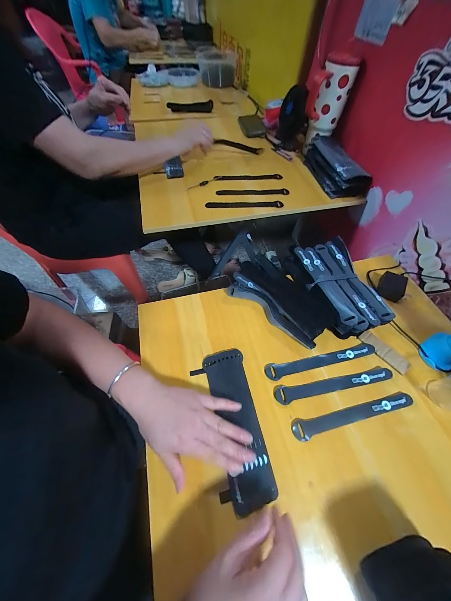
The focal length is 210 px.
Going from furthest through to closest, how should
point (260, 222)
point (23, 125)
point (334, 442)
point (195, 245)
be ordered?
point (260, 222) → point (195, 245) → point (23, 125) → point (334, 442)

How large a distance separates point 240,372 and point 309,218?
116.8cm

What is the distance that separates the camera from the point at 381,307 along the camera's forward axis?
401mm

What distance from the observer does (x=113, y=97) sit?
0.796 metres

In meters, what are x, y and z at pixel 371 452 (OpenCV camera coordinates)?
(0.213, 0.222, 0.307)

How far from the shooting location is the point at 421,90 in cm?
53.0

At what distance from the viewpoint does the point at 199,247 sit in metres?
0.940

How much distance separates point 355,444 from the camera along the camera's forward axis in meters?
0.310

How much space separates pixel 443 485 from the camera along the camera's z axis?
11.69 inches

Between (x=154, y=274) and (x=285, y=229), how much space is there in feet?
2.759

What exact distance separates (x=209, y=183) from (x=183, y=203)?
9.8 cm

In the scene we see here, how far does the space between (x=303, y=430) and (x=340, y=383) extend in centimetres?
10.4

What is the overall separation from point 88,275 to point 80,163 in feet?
2.510

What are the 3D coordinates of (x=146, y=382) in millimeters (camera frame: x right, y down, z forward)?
(-111, 115, 294)

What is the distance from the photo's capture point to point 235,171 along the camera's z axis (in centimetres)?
69.4

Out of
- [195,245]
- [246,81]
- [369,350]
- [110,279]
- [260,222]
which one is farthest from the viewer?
[246,81]

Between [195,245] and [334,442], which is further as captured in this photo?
[195,245]

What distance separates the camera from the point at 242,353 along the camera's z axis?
1.215ft

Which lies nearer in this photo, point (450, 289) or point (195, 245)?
point (450, 289)

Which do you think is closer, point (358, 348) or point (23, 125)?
point (358, 348)

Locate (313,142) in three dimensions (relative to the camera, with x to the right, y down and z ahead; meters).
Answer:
(0.314, -0.562, 0.746)

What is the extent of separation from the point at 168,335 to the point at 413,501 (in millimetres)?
430

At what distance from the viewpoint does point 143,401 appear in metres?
0.282
